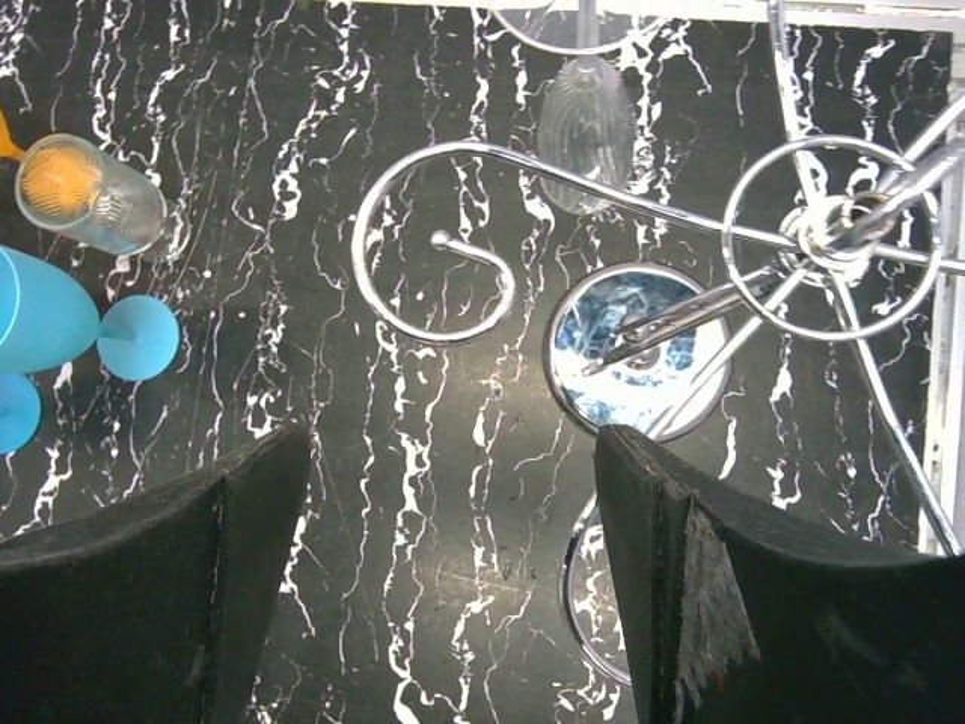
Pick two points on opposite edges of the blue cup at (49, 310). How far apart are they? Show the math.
True size ≈ 7.0 cm
Edge pixels: (49, 264), (49, 368)
Size in the image = 368 − 264 = 104 px
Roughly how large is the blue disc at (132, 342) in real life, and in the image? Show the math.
True size ≈ 7.5 cm
Edge pixels: (107, 368), (168, 307)
Size in the image = √((168 − 107)² + (368 − 307)²) = 86 px
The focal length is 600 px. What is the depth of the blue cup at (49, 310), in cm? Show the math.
Distance from the camera = focal length × true size / size in the image = 600 × 7.0 / 104 = 40.4 cm
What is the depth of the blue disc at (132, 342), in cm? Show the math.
Distance from the camera = focal length × true size / size in the image = 600 × 7.5 / 86 = 52.3 cm
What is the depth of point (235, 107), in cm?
52.2
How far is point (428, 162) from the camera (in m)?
0.50
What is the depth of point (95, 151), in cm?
40.6
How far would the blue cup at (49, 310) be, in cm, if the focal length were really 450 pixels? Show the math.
Distance from the camera = focal length × true size / size in the image = 450 × 7.0 / 104 = 30.3 cm
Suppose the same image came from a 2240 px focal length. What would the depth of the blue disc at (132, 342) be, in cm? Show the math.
Distance from the camera = focal length × true size / size in the image = 2240 × 7.5 / 86 = 195.3 cm
